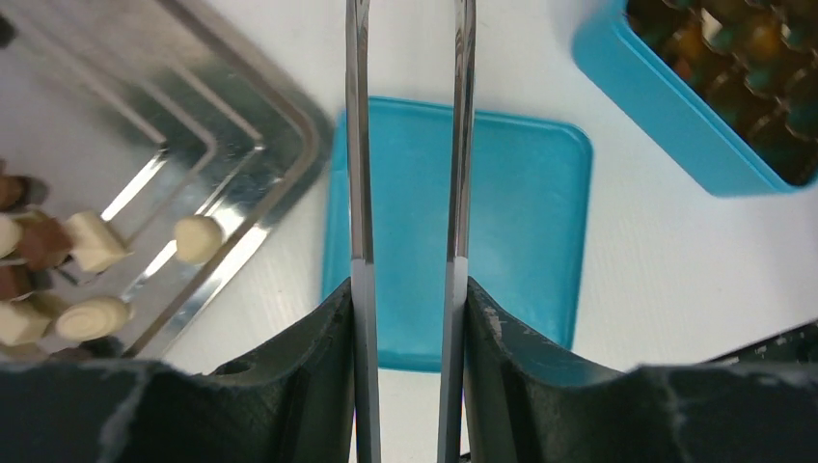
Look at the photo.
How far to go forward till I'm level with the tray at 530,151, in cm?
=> roughly 16.1 centimetres
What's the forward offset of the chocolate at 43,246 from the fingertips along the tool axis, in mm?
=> roughly 69 millimetres
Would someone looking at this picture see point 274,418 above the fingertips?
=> no
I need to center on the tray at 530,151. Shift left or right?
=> right
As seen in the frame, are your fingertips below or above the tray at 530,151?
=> below
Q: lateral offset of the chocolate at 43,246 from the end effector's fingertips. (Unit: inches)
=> left: 8.5 inches
